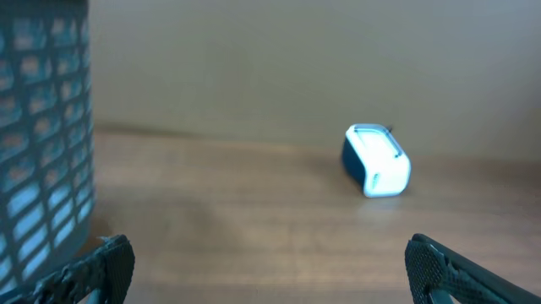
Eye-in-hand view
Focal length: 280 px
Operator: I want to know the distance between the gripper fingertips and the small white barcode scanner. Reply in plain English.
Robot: About 420 mm straight-line.
